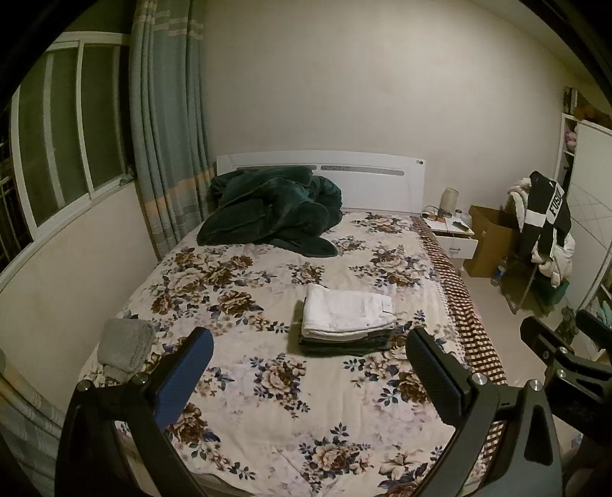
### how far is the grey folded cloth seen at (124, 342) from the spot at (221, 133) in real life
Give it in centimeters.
178.6

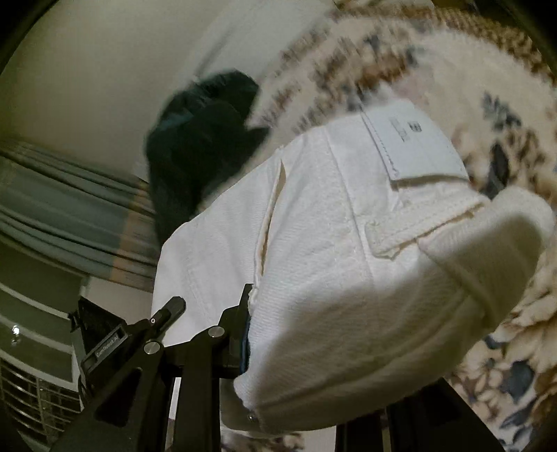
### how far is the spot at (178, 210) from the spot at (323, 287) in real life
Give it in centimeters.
143.7

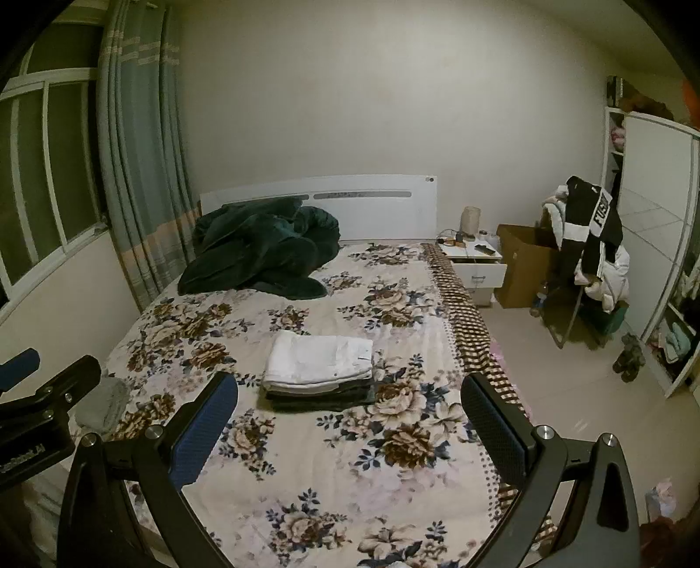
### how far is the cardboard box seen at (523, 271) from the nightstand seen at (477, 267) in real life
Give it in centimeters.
44.2

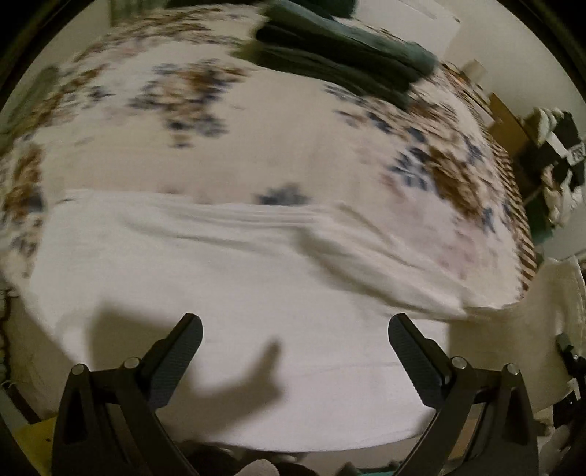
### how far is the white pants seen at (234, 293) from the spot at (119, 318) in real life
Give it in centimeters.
14.0

